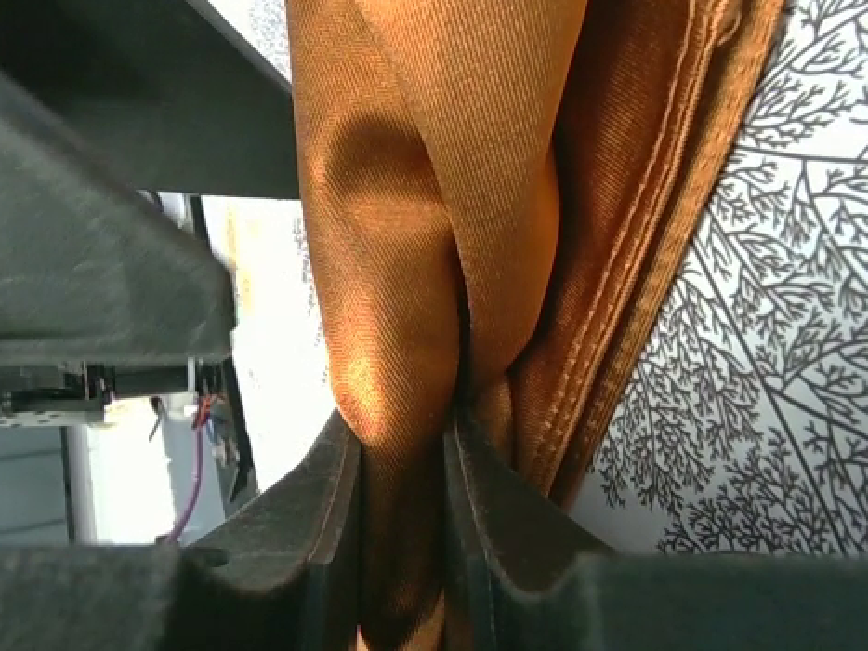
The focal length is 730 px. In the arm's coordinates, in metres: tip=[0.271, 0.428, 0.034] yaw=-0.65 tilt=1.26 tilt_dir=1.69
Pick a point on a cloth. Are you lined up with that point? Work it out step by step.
Cloth: at (528, 47)
Going straight down, the gripper lands at: (479, 410)
Gap right in the picture ≈ 0.050 m
Gap up in the picture ≈ 0.061 m
Picture right, in the arm's axes = (cos(yaw), sin(yaw)) = (cos(-0.65), sin(-0.65)) = (0.796, -0.605)
Picture up, in the arm's axes = (-sin(yaw), cos(yaw)) = (0.605, 0.796)
Move = gap right × picture right + gap up × picture up = 0.050 × (0.796, -0.605) + 0.061 × (0.605, 0.796) = (0.077, 0.018) m
Goal = tip + move = (0.271, 0.428) + (0.077, 0.018) = (0.348, 0.446) m
Distance to move = √(0.077² + 0.018²) = 0.079 m
Lined up (within 0.02 m)? 0.079 ≥ 0.02, so no
